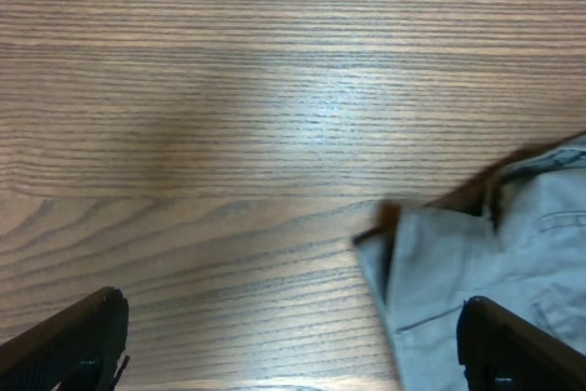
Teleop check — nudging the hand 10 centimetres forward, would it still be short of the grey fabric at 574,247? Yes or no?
Yes.
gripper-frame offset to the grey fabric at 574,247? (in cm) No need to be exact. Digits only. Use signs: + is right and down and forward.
[18, 9, 14]
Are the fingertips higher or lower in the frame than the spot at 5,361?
Higher.
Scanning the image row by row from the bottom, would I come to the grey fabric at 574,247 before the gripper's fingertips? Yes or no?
No.
